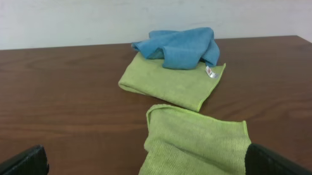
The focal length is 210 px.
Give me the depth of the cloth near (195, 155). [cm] 27
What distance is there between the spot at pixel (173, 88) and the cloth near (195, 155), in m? 0.15
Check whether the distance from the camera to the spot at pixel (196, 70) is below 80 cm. Yes
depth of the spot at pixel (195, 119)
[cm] 33
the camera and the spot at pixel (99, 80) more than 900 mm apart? No
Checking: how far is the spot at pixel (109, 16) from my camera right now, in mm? 569
